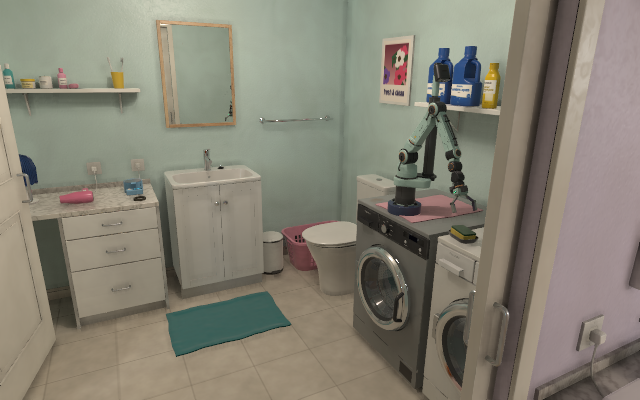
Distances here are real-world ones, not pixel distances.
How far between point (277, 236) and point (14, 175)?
172.2cm

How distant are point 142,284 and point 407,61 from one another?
2.23 m

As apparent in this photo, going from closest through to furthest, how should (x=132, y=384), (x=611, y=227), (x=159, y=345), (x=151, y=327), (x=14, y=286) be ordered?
(x=611, y=227)
(x=14, y=286)
(x=132, y=384)
(x=159, y=345)
(x=151, y=327)

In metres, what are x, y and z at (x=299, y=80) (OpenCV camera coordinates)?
(-0.162, -0.946, 3.258)

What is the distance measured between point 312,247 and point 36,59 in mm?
2052

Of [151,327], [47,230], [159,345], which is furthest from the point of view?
[47,230]

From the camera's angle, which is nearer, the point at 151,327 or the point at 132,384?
the point at 132,384

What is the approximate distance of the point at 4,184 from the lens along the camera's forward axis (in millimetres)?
1936

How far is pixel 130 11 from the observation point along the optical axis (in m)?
2.62

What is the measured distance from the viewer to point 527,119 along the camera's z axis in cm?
80.2

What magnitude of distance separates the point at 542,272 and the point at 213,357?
192.9 cm

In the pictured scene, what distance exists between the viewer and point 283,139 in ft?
10.93

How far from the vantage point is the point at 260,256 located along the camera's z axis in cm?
302.0

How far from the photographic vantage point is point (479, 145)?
2.27 metres

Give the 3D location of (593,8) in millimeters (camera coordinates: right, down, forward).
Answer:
(478, -334, 718)

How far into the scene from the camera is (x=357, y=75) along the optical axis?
326.4 centimetres

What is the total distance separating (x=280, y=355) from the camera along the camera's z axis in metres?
2.33

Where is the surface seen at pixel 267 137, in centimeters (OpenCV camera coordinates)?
(-41.6, -49.6, 326.4)

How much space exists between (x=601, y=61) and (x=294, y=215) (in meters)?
2.90

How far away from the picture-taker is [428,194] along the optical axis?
2438 mm

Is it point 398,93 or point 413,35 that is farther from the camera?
point 398,93

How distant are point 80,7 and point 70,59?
1.039 ft

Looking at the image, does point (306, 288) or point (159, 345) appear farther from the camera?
point (306, 288)
